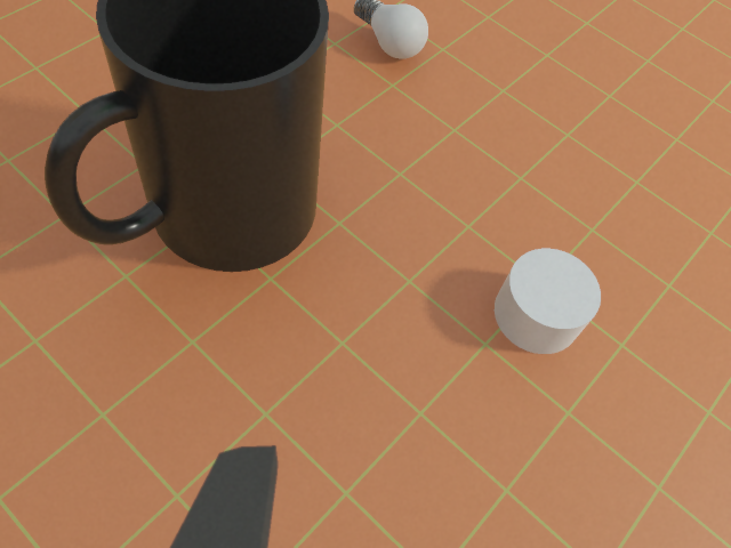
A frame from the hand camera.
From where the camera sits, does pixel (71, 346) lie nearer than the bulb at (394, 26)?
Yes
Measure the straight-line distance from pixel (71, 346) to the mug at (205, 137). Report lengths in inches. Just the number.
4.4
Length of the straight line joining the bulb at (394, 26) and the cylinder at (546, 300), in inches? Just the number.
6.9
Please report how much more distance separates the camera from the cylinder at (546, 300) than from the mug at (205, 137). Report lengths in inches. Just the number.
2.1
